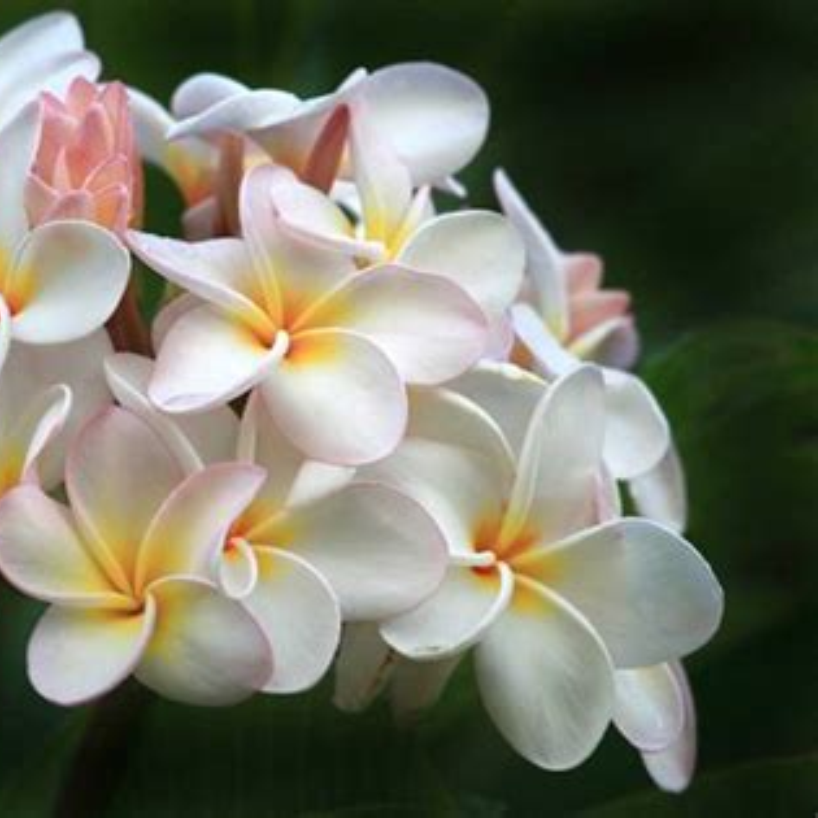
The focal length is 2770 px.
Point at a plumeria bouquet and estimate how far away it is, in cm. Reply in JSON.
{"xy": [227, 403], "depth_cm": 54.5}
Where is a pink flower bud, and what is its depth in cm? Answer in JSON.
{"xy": [86, 159], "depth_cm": 56.7}
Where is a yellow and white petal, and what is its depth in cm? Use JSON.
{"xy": [634, 588], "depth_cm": 54.3}
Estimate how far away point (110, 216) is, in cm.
55.7
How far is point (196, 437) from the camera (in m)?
0.540
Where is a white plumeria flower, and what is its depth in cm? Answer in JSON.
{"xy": [541, 570], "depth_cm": 54.9}
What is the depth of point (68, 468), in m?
0.533
